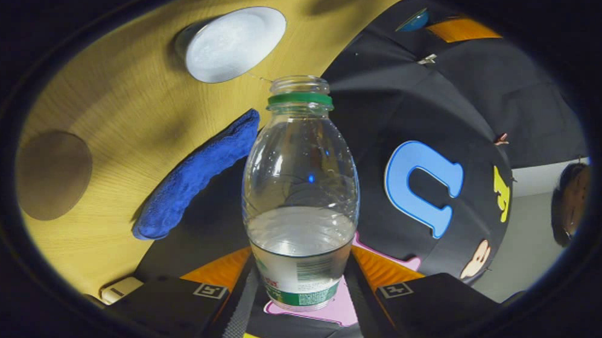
Tell me how far into the scene pixel 318,228 sits, measured from the camera. Give it in inches. Reply in plain English. -> Pixel 318,228 sits about 3.4in away.
Say the depth of pixel 317,203. Give it in inches. Reply in plain English. -> About 3.4in from the camera.
How far away does pixel 166,285 sit from the point where this was shot? Give it in inches. Reply in plain English. -> It's about 2.4in away.
Less than 1.8in between the lens and pixel 280,188? (yes/no) -> no
